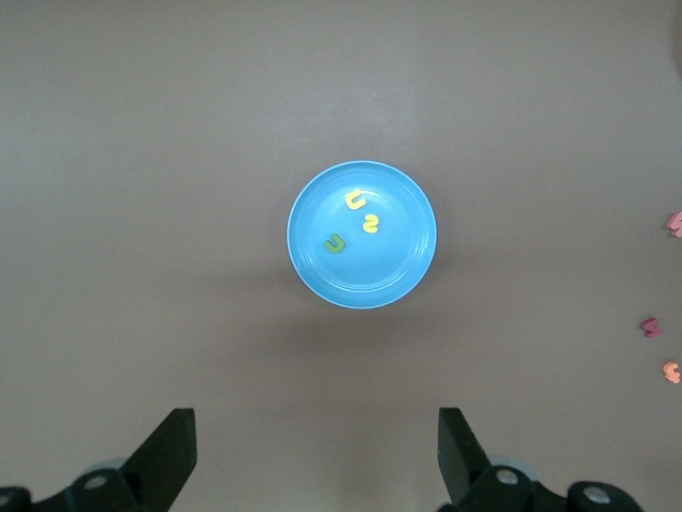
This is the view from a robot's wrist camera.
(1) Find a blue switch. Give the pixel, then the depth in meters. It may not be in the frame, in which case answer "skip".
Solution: skip
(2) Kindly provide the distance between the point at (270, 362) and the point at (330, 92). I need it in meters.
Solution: About 0.385 meters.
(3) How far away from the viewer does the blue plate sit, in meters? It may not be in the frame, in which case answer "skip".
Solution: 0.569 meters from the camera.
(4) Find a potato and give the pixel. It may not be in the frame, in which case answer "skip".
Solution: skip
